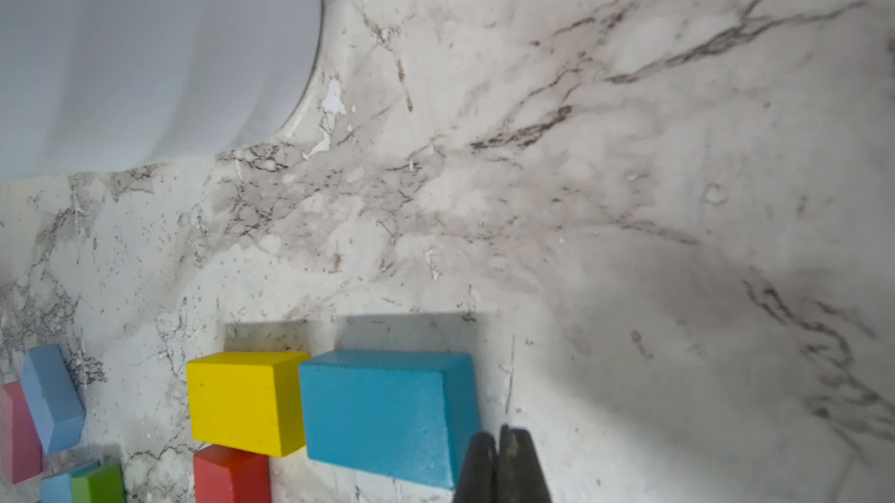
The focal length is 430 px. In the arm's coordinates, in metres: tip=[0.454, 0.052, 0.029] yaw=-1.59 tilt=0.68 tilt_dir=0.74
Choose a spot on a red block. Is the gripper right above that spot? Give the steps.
Red block: pixel (229, 471)
Going straight down, the gripper lands at: (532, 418)
Gap right in the image ≈ -0.119 m
Gap up in the image ≈ -0.040 m
Image right, in the arm's axes = (cos(yaw), sin(yaw)) = (cos(-1.59), sin(-1.59)) = (-0.019, -1.000)
Image up, in the arm's axes = (-sin(yaw), cos(yaw)) = (1.000, -0.019)
Move = gap right × image right + gap up × image up = -0.119 × (-0.019, -1.000) + (-0.040) × (1.000, -0.019) = (-0.038, 0.120) m
Goal = tip + move = (0.454, 0.052) + (-0.038, 0.120) = (0.416, 0.172) m
Length of the move = √((-0.038)² + 0.120²) = 0.126 m
Lined up (within 0.02 m)? 0.126 ≥ 0.02, so no
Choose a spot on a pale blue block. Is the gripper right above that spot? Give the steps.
Pale blue block: pixel (57, 485)
Going straight down, the gripper lands at: (532, 418)
Gap right in the image ≈ -0.307 m
Gap up in the image ≈ -0.103 m
Image right, in the arm's axes = (cos(yaw), sin(yaw)) = (cos(-1.59), sin(-1.59)) = (-0.019, -1.000)
Image up, in the arm's axes = (-sin(yaw), cos(yaw)) = (1.000, -0.019)
Move = gap right × image right + gap up × image up = -0.307 × (-0.019, -1.000) + (-0.103) × (1.000, -0.019) = (-0.097, 0.309) m
Goal = tip + move = (0.454, 0.052) + (-0.097, 0.309) = (0.357, 0.361) m
Length of the move = √((-0.097)² + 0.309²) = 0.324 m
Lined up (within 0.02 m)? 0.324 ≥ 0.02, so no
